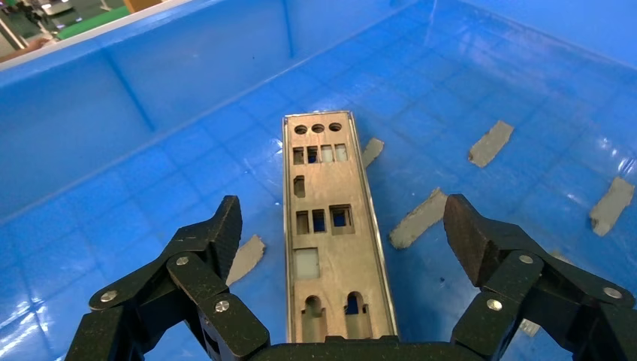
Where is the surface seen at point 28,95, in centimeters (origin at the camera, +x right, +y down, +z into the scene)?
(-15.5, -4.7, 17.2)

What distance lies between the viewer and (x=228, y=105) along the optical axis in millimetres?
254

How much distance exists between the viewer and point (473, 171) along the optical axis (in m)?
0.204

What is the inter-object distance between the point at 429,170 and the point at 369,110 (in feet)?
0.218

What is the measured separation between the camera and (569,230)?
0.176 m

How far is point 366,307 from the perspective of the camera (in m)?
0.145

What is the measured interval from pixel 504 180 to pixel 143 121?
0.237m

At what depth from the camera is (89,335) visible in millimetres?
80

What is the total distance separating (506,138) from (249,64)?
0.192 m

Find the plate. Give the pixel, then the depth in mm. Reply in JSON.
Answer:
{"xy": [330, 225], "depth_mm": 170}

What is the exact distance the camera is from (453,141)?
220mm

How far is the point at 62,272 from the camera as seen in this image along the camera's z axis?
181mm

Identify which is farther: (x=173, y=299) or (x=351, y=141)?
(x=351, y=141)

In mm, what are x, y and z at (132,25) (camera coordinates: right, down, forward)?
(-110, -94, 190)

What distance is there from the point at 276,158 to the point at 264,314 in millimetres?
101

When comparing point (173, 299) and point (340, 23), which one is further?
point (340, 23)

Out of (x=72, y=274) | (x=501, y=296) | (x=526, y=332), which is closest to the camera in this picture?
(x=501, y=296)

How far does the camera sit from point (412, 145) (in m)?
0.220
